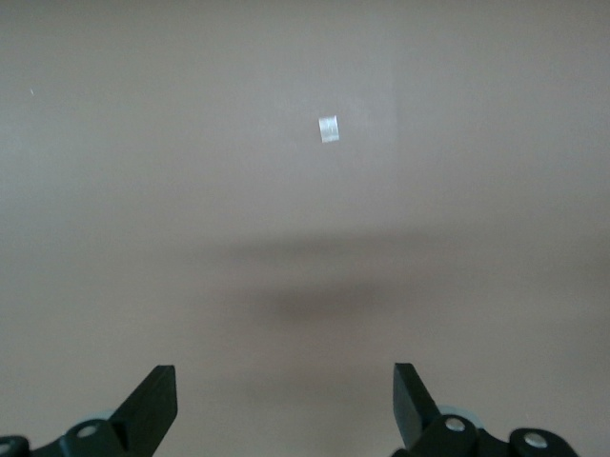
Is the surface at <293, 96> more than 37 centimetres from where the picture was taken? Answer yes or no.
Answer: yes
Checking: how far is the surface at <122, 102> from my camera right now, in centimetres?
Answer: The range from the camera to the surface at <122, 102> is 51.4 centimetres.
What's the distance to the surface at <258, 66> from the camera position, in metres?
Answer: Along the camera's viewing axis, the surface at <258, 66> is 0.496 metres out.
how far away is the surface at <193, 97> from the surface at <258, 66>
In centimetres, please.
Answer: The segment joining the surface at <258, 66> and the surface at <193, 97> has a length of 9.9 centimetres.
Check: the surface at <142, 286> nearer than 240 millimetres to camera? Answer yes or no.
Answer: no
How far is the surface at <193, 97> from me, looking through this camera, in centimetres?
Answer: The camera is separated from the surface at <193, 97> by 50.8 centimetres.
